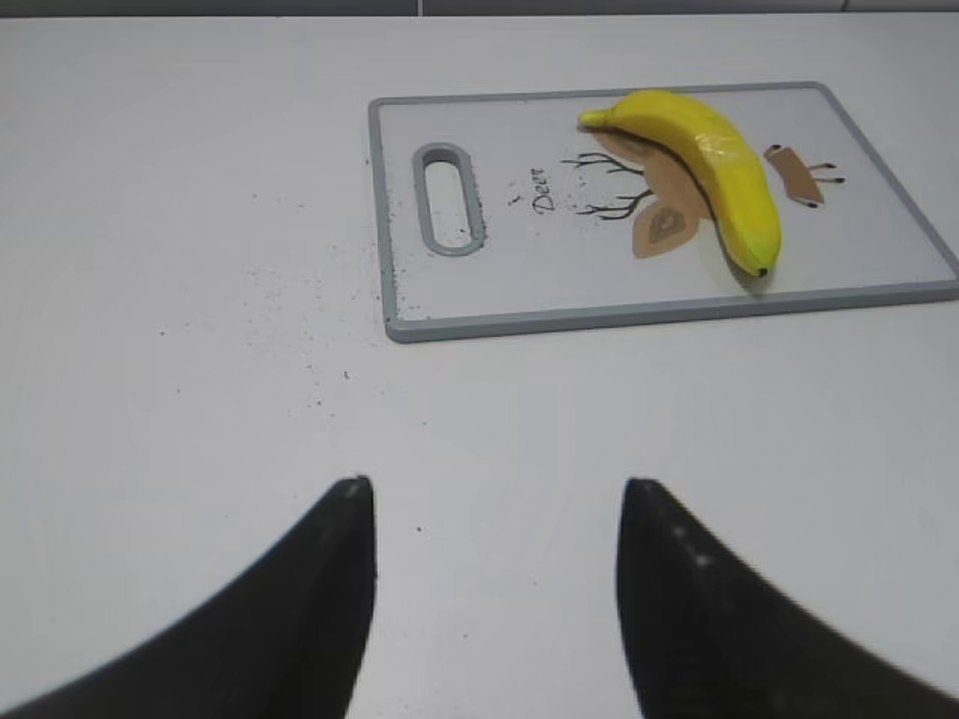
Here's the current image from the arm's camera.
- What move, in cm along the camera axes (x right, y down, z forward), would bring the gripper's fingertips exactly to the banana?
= (12.8, -17.4, 36.6)
